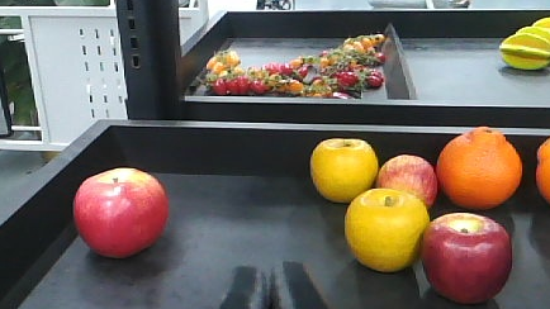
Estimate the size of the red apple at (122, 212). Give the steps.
Physical size ≈ 9.4 cm
Endpoints: (74, 212), (167, 212)
Size in the image = 167 - 74 = 93 px
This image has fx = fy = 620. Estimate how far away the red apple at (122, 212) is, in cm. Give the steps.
Distance = focal length · physical size / size in the image = 620 · 9.4 / 93 = 62.7 cm
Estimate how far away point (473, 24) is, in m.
1.525
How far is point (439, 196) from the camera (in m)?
0.781
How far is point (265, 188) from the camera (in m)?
0.825
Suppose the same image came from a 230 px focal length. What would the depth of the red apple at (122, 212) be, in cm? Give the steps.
Distance = focal length · physical size / size in the image = 230 · 9.4 / 93 = 23.2 cm
